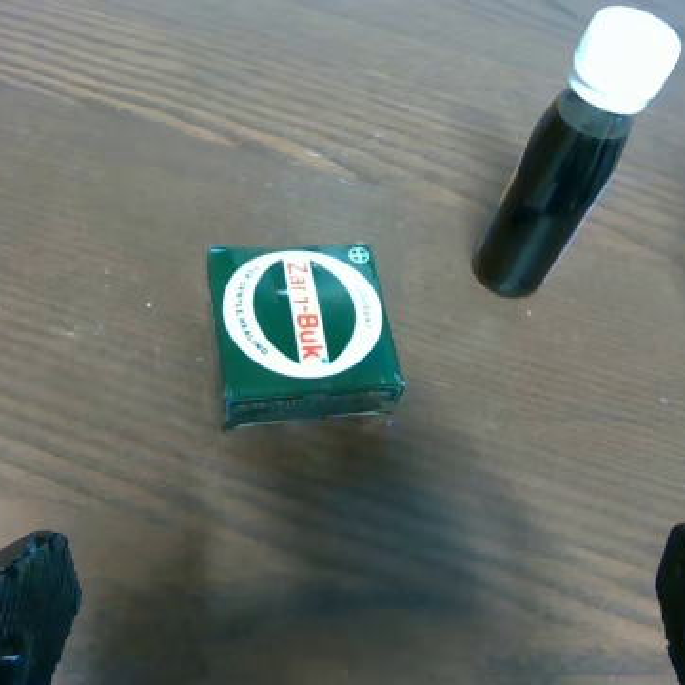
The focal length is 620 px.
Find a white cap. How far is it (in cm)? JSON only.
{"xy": [628, 48], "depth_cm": 19.4}
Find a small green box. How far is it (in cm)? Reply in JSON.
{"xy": [307, 354], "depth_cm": 20.7}
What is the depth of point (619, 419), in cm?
24.6
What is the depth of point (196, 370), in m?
0.227
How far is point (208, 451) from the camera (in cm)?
21.0
